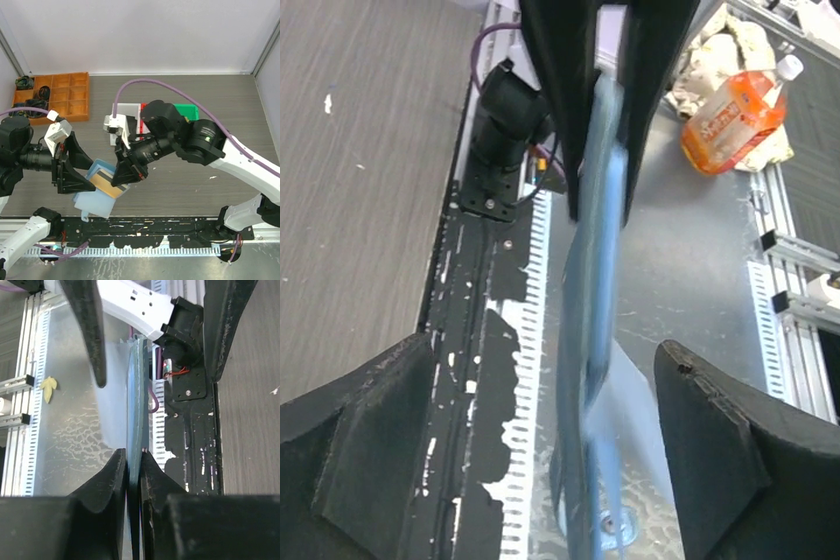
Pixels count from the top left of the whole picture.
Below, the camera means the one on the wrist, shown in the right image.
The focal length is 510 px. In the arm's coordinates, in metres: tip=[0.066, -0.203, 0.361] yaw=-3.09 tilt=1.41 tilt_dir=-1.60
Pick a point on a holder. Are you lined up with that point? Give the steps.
Holder: at (594, 292)
Going straight down, the gripper lands at: (373, 489)
Gap right in the image ≈ -0.007 m (measured parallel to the ground, though from here the point appears right of the landing spot)
Gap up in the image ≈ -0.007 m (measured parallel to the ground, though from here the point appears above the landing spot)
Image right, in the arm's axes = (cos(yaw), sin(yaw)) = (cos(-3.09), sin(-3.09)) = (-0.999, -0.052)
Image up, in the arm's axes = (-sin(yaw), cos(yaw)) = (0.052, -0.999)
Move = gap right × image right + gap up × image up = -0.007 × (-0.999, -0.052) + (-0.007) × (0.052, -0.999) = (0.007, 0.007) m
Goal = tip + move = (0.066, -0.203) + (0.007, 0.007) = (0.073, -0.196) m
Length of the move = √(0.007² + 0.007²) = 0.010 m
Lined up (within 0.02 m)? 0.010 < 0.02, so yes
